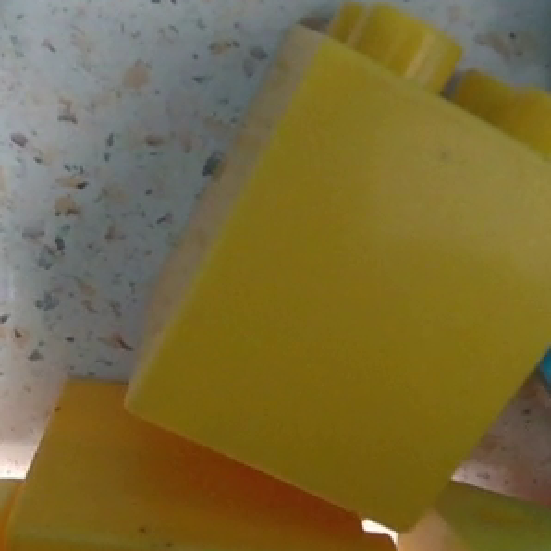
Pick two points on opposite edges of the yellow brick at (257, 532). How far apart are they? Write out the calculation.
True size ≈ 4.1 cm
Edges: (16, 505), (393, 548)
Size in pixels = √((393 - 16)² + (548 - 505)²) = 379 px
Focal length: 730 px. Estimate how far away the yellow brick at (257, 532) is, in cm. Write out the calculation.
Distance from the camera = focal length × true size / size in pixels = 730 × 4.1 / 379 = 7.9 cm
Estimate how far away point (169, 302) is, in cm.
7.2
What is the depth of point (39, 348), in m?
0.102
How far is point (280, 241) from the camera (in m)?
0.062
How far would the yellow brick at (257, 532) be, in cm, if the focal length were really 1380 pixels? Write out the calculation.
Distance from the camera = focal length × true size / size in pixels = 1380 × 4.1 / 379 = 14.9 cm
